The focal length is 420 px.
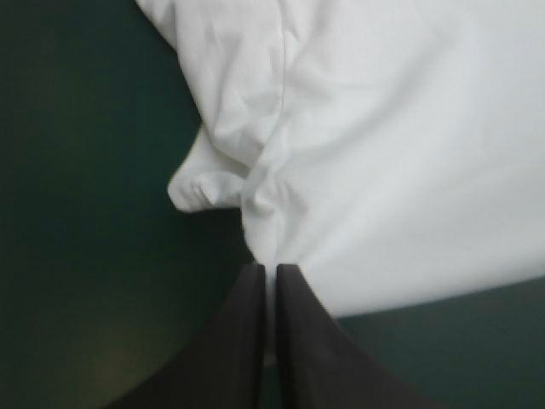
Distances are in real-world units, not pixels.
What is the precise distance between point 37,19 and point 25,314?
19.2 cm

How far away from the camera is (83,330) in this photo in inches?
9.63

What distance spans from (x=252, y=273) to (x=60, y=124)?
0.22m

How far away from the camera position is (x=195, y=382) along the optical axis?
0.07m

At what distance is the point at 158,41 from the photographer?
0.909 ft

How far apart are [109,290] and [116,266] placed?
0.01 meters

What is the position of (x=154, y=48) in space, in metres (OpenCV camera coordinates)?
(-0.075, -0.088, 0.276)

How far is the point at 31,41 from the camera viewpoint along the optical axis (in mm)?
283

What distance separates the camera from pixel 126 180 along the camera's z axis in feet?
0.85

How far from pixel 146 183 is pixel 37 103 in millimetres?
94

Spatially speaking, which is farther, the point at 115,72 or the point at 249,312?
the point at 115,72

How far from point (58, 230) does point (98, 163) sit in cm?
4.7

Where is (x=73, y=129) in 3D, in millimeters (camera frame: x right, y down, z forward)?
(-125, -34, 272)

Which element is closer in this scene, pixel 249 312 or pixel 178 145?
pixel 249 312

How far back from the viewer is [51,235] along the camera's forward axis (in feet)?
0.84

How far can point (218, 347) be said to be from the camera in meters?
0.08

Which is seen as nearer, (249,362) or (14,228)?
(249,362)

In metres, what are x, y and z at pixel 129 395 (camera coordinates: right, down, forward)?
(-0.020, 0.030, 0.061)

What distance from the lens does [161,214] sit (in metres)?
0.25

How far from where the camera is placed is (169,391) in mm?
62

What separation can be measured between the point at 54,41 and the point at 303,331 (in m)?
0.28
